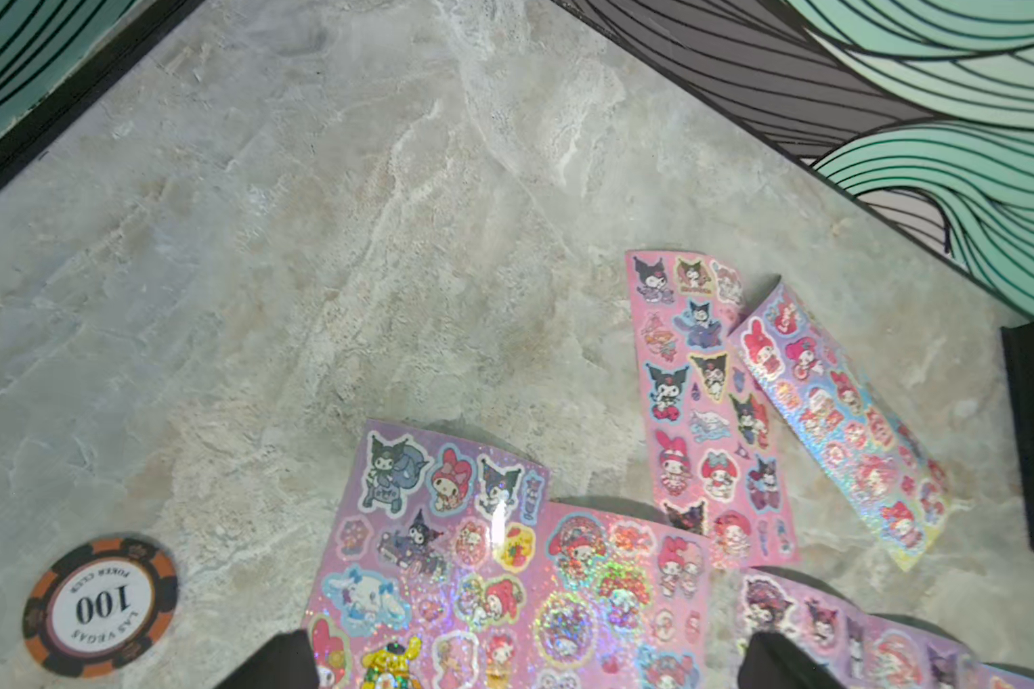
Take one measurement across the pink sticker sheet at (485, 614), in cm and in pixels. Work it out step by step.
Real size ~ 17.9 cm
Edge pixels: (308, 604), (706, 627)
Size in pixels = sqrt((706 - 308)**2 + (627 - 604)**2) = 399 px
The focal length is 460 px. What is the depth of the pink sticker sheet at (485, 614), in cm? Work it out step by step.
Distance from the camera = focal length * real size / size in pixels = 460 * 17.9 / 399 = 20.6 cm
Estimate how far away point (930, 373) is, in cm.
34.0
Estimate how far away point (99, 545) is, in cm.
16.1
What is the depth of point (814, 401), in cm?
27.8
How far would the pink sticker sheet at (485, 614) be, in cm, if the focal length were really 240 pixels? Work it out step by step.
Distance from the camera = focal length * real size / size in pixels = 240 * 17.9 / 399 = 10.8 cm
